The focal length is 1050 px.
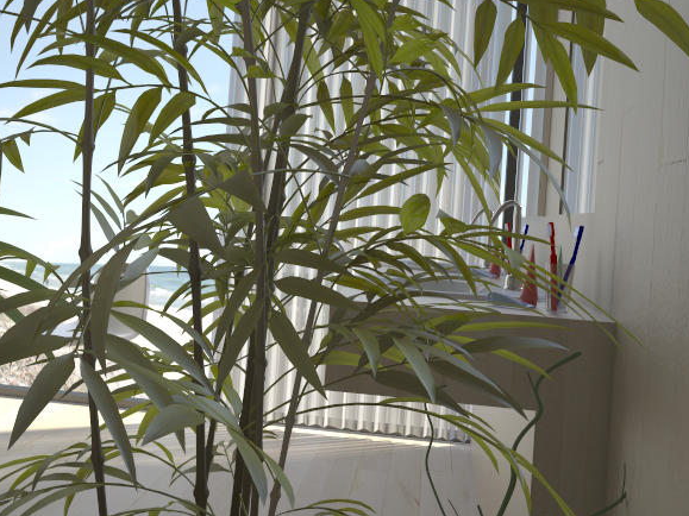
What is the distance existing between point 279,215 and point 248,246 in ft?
0.31

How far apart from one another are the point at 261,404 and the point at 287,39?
3.83m

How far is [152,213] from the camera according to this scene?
0.69m

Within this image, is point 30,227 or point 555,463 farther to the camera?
point 30,227

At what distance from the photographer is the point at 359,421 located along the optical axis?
4.56m

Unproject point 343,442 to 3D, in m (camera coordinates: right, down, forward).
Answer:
(-0.01, 0.76, 4.43)

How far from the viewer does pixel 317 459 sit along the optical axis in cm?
409

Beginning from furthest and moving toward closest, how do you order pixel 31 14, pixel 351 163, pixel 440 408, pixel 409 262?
pixel 440 408
pixel 409 262
pixel 351 163
pixel 31 14

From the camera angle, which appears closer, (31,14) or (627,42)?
(31,14)

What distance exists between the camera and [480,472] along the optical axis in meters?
3.63

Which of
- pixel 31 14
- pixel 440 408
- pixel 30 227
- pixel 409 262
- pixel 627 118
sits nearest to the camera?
pixel 31 14

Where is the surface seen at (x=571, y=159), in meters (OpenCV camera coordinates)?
(0.60, -0.26, 2.83)

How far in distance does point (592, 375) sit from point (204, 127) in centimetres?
1336

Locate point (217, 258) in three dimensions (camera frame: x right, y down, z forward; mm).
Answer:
(-130, 1, 1070)

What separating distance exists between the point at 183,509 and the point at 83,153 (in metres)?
2.56

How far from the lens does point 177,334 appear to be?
15069 millimetres

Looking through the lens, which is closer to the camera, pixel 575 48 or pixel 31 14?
pixel 31 14

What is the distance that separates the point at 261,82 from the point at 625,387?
2952 millimetres

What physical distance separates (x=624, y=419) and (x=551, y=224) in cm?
42

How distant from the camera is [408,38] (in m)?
1.23

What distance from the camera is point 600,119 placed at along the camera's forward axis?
234 cm

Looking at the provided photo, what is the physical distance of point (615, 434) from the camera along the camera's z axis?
195cm

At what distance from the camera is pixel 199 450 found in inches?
38.2
